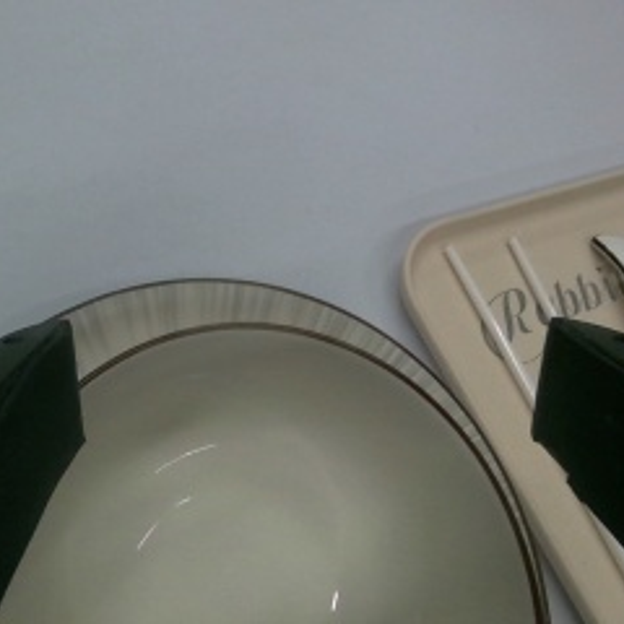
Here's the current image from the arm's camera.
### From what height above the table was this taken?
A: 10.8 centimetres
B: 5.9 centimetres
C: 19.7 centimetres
C

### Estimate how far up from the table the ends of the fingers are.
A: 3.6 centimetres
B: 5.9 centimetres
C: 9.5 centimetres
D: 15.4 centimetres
C

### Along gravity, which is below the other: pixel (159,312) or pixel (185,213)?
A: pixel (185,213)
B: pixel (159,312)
A

